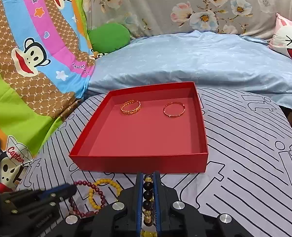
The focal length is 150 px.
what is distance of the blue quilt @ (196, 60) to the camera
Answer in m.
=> 0.553
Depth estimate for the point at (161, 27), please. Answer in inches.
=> 42.9
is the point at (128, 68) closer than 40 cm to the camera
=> No
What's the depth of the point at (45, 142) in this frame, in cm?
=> 42.2
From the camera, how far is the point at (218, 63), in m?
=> 0.511
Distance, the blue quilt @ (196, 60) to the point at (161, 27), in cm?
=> 75.6
